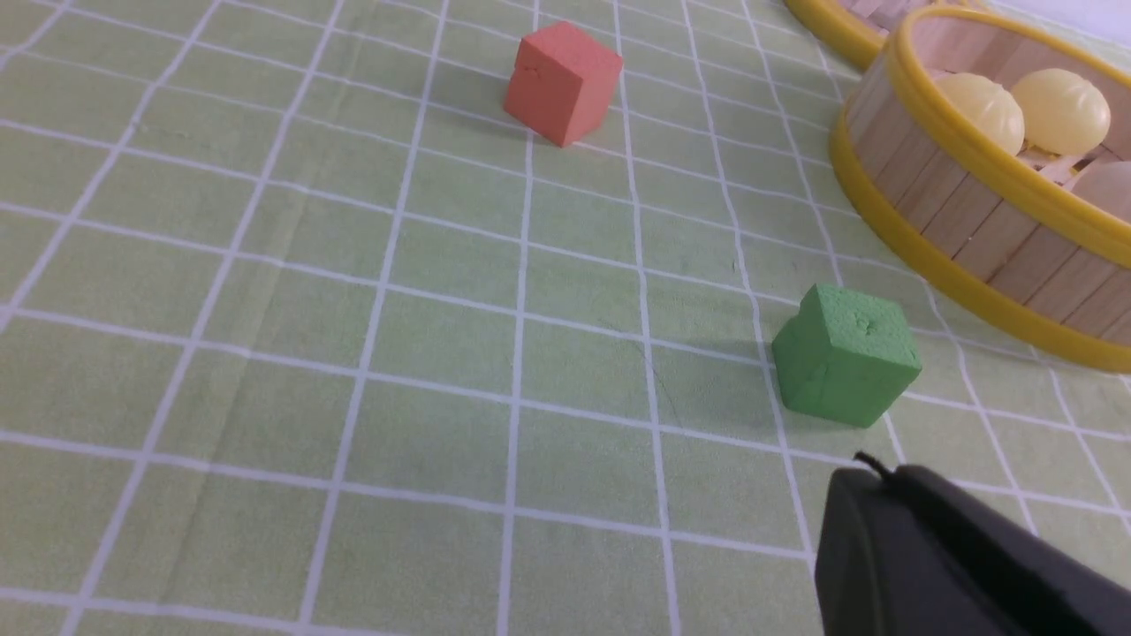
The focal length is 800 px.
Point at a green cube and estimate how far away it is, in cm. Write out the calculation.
Pixel: (846, 356)
Endpoints: (775, 338), (917, 374)
Span in pixels = √((917 - 775)² + (374 - 338)²) = 146 px
Actual span ≈ 5.1 cm
Depth = focal length · actual span / span in pixels = 800 · 5.1 / 146 = 27.9 cm
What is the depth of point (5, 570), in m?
0.174
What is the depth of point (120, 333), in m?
0.222
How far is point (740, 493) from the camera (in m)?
0.254
